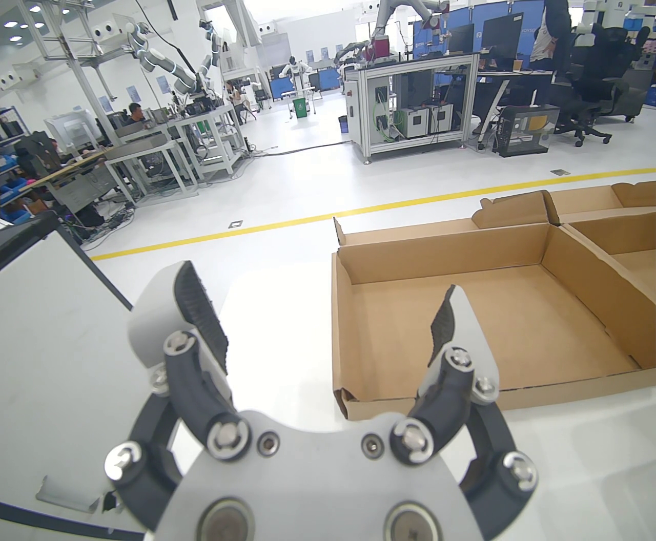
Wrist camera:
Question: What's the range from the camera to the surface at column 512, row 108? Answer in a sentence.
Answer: The surface at column 512, row 108 lies at roughly 231.1 centimetres from the camera.

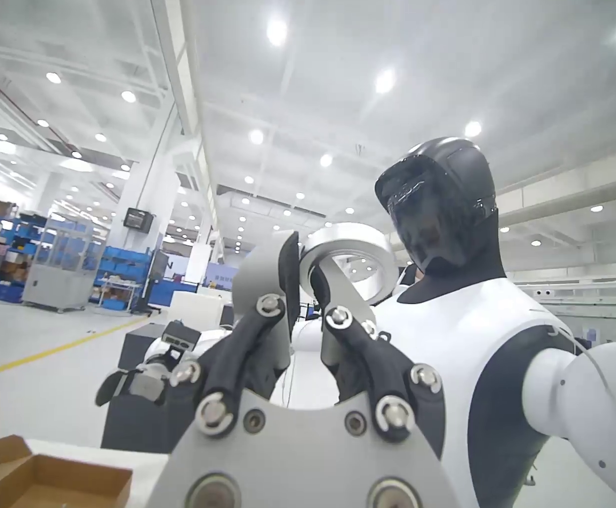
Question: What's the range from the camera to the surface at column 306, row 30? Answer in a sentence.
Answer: The surface at column 306, row 30 lies at roughly 360.3 centimetres from the camera.

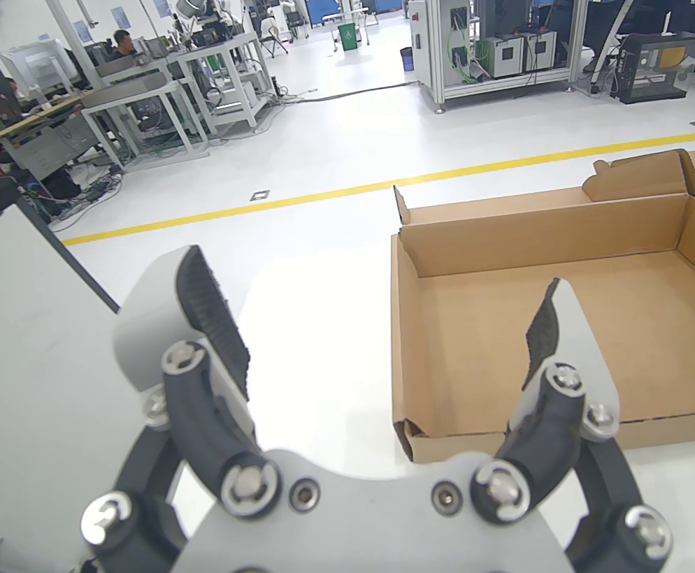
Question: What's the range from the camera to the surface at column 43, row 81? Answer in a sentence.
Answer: The surface at column 43, row 81 lies at roughly 316.3 centimetres from the camera.

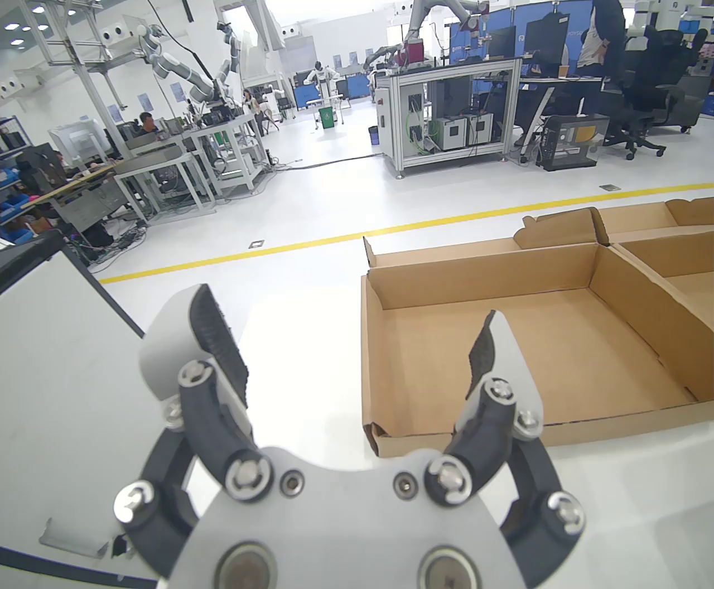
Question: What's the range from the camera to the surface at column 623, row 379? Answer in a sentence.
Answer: The surface at column 623, row 379 lies at roughly 25.4 centimetres from the camera.

